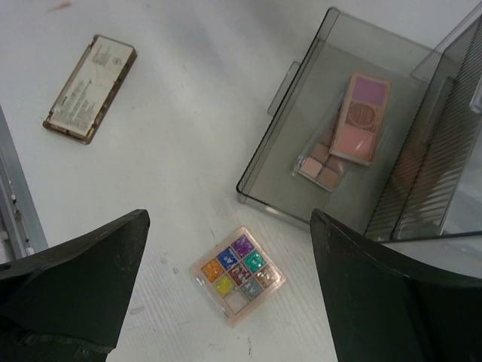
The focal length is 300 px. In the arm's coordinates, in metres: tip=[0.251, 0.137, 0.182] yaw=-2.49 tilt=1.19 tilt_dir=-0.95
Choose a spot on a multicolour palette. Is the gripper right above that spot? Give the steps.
Multicolour palette: at (239, 274)
Going straight down, the gripper lands at: (223, 247)
Offset right in the image ≈ 0.016 m
Offset up in the image ≈ -0.026 m
Image right, in the arm's axes = (cos(yaw), sin(yaw)) = (cos(-2.49), sin(-2.49)) = (-0.795, -0.606)
Image up, in the arm's axes = (-sin(yaw), cos(yaw)) = (0.606, -0.795)
Move = offset right × image right + offset up × image up = 0.016 × (-0.795, -0.606) + (-0.026) × (0.606, -0.795) = (-0.028, 0.011) m
Goal = tip + move = (0.251, 0.137) + (-0.028, 0.011) = (0.223, 0.148) m
Distance to move = √((-0.028)² + 0.011²) = 0.030 m
Lined up (within 0.02 m)? 0.030 ≥ 0.02, so no
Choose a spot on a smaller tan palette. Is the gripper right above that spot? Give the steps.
Smaller tan palette: at (320, 164)
Going straight down, the gripper lands at: (223, 247)
Offset right in the image ≈ 0.104 m
Offset up in the image ≈ 0.090 m
Image right, in the arm's axes = (cos(yaw), sin(yaw)) = (cos(-2.49), sin(-2.49)) = (-0.795, -0.606)
Image up, in the arm's axes = (-sin(yaw), cos(yaw)) = (0.606, -0.795)
Move = offset right × image right + offset up × image up = 0.104 × (-0.795, -0.606) + 0.090 × (0.606, -0.795) = (-0.028, -0.135) m
Goal = tip + move = (0.251, 0.137) + (-0.028, -0.135) = (0.223, 0.002) m
Distance to move = √((-0.028)² + (-0.135)²) = 0.138 m
Lined up (within 0.02 m)? 0.138 ≥ 0.02, so no
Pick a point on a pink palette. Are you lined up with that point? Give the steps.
Pink palette: at (360, 119)
Going straight down, the gripper lands at: (223, 247)
Offset right in the image ≈ 0.145 m
Offset up in the image ≈ 0.136 m
Image right, in the arm's axes = (cos(yaw), sin(yaw)) = (cos(-2.49), sin(-2.49)) = (-0.795, -0.606)
Image up, in the arm's axes = (-sin(yaw), cos(yaw)) = (0.606, -0.795)
Move = offset right × image right + offset up × image up = 0.145 × (-0.795, -0.606) + 0.136 × (0.606, -0.795) = (-0.033, -0.196) m
Goal = tip + move = (0.251, 0.137) + (-0.033, -0.196) = (0.218, -0.059) m
Distance to move = √((-0.033)² + (-0.196)²) = 0.199 m
Lined up (within 0.02 m)? 0.199 ≥ 0.02, so no
